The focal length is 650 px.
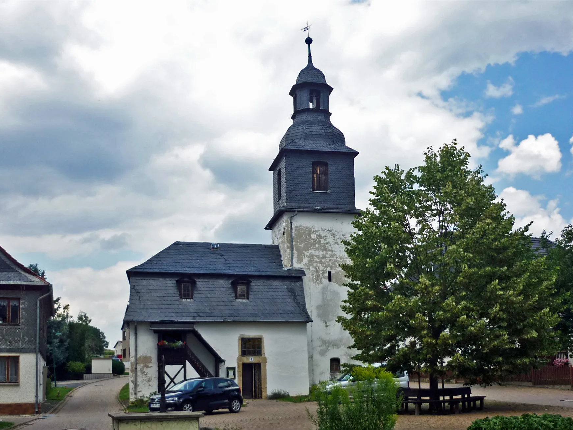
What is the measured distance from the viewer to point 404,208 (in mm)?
24055

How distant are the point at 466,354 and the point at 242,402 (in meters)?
9.69

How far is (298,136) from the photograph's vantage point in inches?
1560

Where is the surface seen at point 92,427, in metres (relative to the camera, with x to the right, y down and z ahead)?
(-6.71, 7.35, 22.61)

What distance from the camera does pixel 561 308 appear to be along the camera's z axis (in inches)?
986

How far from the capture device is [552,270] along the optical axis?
25731mm

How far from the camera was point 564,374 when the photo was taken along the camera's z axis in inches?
1339

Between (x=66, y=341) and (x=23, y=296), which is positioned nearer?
(x=23, y=296)

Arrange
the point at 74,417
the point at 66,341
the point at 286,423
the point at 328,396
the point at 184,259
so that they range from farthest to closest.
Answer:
1. the point at 66,341
2. the point at 184,259
3. the point at 74,417
4. the point at 286,423
5. the point at 328,396

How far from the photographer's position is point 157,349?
32.9 meters

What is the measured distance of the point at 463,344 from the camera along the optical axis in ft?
73.8

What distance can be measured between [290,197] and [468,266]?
55.9 feet

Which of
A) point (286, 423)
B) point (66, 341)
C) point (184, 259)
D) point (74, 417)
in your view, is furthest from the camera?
point (66, 341)

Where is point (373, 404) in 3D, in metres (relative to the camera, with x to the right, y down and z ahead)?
(1.86, 4.05, 13.93)

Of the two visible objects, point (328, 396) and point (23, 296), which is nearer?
point (328, 396)

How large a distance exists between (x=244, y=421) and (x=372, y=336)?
5395mm

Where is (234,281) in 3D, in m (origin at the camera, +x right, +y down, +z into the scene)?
(-2.89, 3.68, 36.16)

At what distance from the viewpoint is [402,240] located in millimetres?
23696

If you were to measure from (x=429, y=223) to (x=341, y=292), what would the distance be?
47.6ft

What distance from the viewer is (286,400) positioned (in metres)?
33.6

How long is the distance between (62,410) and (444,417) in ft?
61.4

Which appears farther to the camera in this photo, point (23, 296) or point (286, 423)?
point (23, 296)

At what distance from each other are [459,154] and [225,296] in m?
16.3
